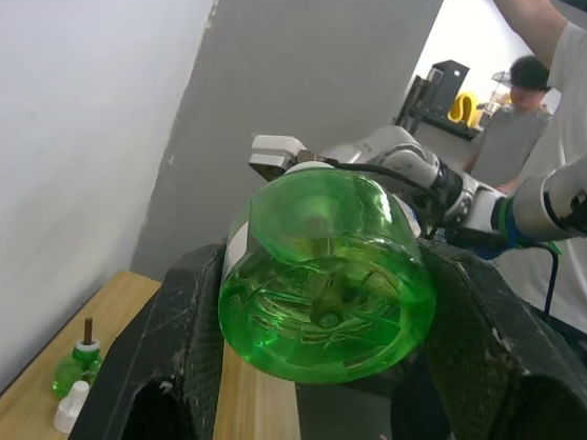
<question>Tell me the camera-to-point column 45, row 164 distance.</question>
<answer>~342 millimeters</answer>
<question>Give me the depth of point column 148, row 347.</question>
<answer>~62 millimeters</answer>
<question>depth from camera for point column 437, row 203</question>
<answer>~364 millimeters</answer>
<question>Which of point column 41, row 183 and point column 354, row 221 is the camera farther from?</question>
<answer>point column 41, row 183</answer>
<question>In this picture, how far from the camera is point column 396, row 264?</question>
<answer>~77 millimeters</answer>
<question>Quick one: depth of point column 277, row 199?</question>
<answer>~92 millimeters</answer>
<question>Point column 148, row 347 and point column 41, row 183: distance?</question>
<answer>~345 millimeters</answer>
